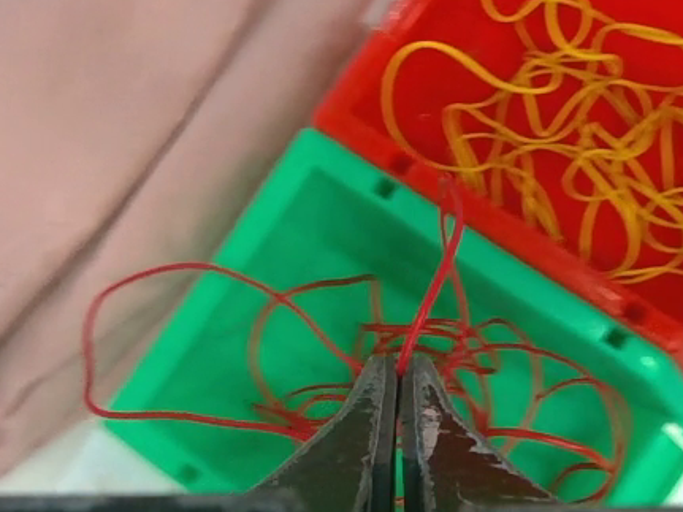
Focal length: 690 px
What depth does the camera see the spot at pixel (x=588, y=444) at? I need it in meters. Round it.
0.26 m from the camera.
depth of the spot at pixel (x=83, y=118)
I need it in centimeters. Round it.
Estimated at 30 cm.
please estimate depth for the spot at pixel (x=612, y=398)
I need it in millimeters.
Its depth is about 243 mm.
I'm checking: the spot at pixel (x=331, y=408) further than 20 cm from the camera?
Yes
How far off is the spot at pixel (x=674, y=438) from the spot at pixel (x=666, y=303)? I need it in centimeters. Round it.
I get 6 cm.
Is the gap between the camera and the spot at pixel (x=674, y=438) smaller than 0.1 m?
No
